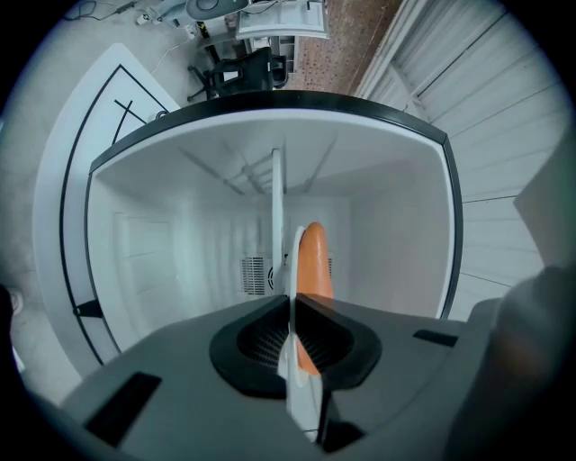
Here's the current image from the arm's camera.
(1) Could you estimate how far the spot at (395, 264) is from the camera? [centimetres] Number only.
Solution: 14.5
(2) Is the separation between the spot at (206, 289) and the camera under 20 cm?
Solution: no
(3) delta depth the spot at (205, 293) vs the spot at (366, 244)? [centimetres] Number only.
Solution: 6.5
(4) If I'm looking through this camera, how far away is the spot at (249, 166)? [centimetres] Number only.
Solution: 13.9
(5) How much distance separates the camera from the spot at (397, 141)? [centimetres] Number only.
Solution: 8.4
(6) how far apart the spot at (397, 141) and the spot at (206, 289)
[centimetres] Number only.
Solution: 41.1
